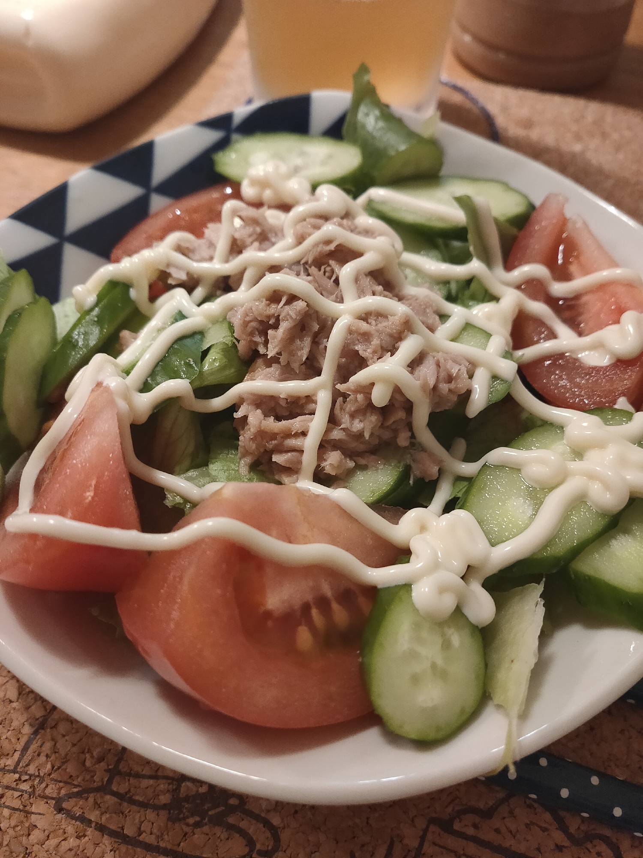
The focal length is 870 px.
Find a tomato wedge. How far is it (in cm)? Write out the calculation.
Location: (260, 611)
Endpoints: (116, 596), (363, 624)
Apparent size = sqrt((363 - 116)**2 + (624 - 596)**2) = 249 px
Real size ~ 5.3 cm
Distance = focal length * real size / apparent size = 870 * 5.3 / 249 = 18.5 cm
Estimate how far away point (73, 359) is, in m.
0.22
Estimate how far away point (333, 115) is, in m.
0.30
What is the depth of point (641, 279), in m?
0.25
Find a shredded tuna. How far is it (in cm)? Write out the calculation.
Location: (304, 356)
Endpoints: (247, 209), (415, 477)
Apparent size = sqrt((415 - 247)**2 + (477 - 209)**2) = 316 px
Real size ~ 7.8 cm
Distance = focal length * real size / apparent size = 870 * 7.8 / 316 = 21.5 cm
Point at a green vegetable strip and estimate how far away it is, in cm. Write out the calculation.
Location: (87, 335)
Endpoints: (40, 398), (127, 285)
Apparent size = sqrt((127 - 40)**2 + (398 - 285)**2) = 143 px
Real size ~ 3.7 cm
Distance = focal length * real size / apparent size = 870 * 3.7 / 143 = 22.5 cm
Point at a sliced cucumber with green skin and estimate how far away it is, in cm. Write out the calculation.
Location: (444, 196)
Endpoints: (367, 206), (530, 201)
Apparent size = sqrt((530 - 367)**2 + (206 - 201)**2) = 163 px
Real size ~ 5.1 cm
Distance = focal length * real size / apparent size = 870 * 5.1 / 163 = 27.2 cm
